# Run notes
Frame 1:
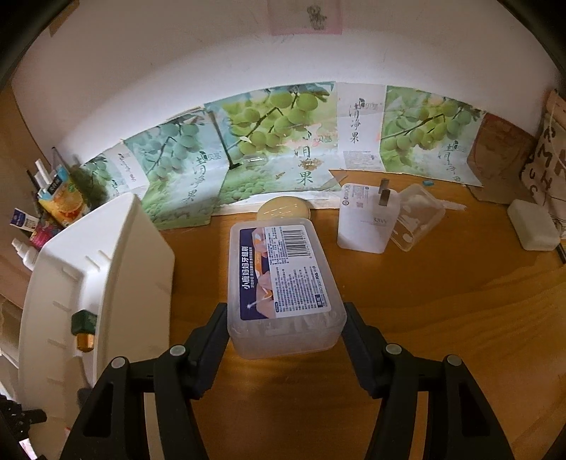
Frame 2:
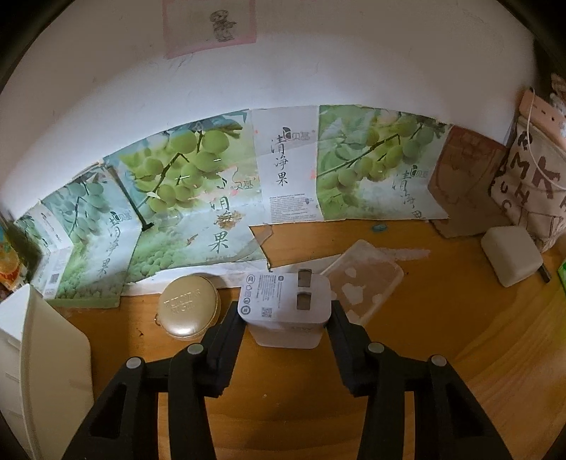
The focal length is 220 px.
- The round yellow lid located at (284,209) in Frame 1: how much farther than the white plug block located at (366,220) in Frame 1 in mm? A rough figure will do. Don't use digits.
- Fifty-eight millimetres.
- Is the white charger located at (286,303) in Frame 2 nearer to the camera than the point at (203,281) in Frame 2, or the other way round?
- The white charger located at (286,303) in Frame 2.
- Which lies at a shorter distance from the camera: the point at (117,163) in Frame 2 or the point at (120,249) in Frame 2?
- The point at (117,163) in Frame 2.
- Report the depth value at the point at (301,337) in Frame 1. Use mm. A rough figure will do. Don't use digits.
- Ninety-eight millimetres.
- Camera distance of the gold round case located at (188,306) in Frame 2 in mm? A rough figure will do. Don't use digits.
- One hundred fifty-eight millimetres.
